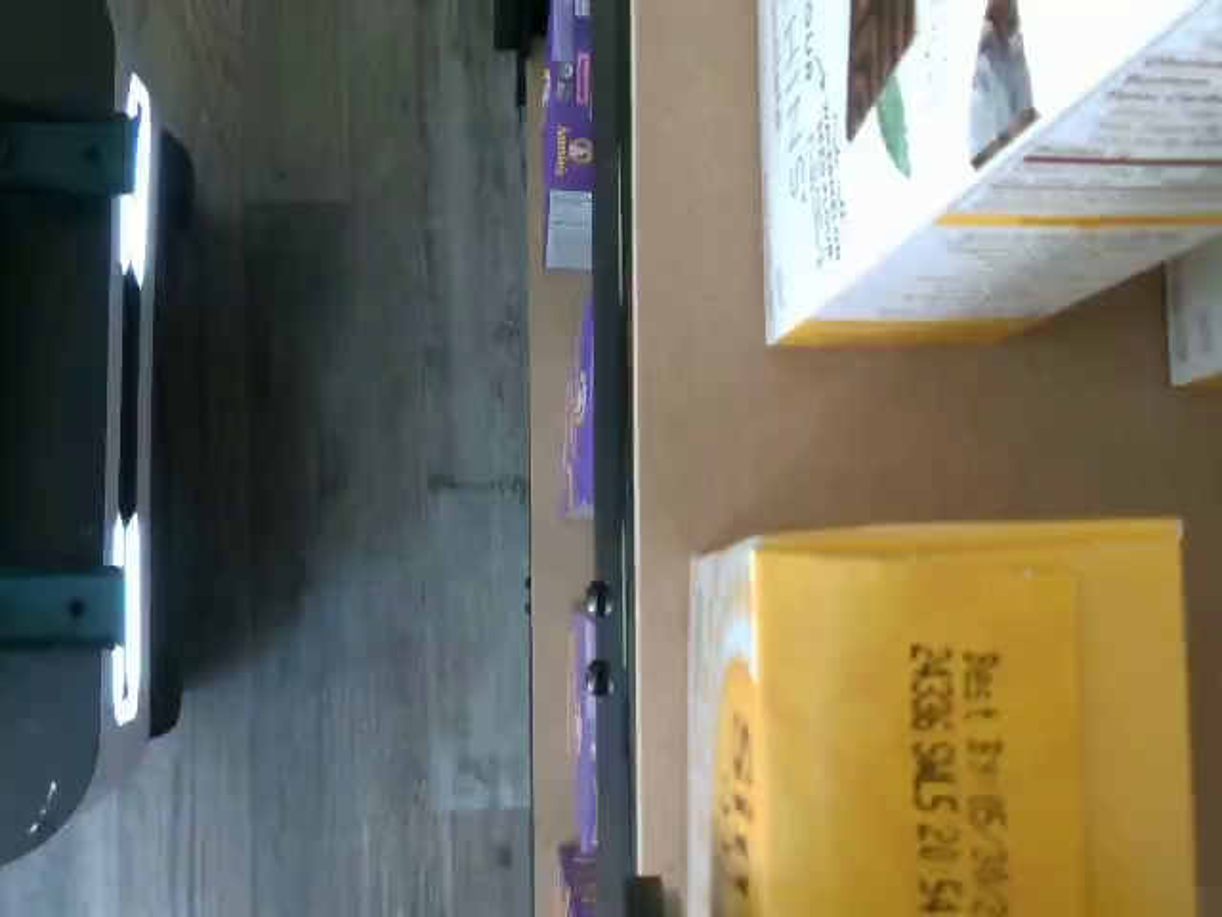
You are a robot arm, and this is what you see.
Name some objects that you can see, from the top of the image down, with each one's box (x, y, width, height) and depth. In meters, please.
- white and yellow box: [758, 0, 464, 344]; 0.159 m
- purple box: [542, 0, 52, 271]; 0.726 m
- purple box: [561, 298, 35, 222]; 0.762 m
- purple box: [571, 613, 27, 239]; 0.746 m

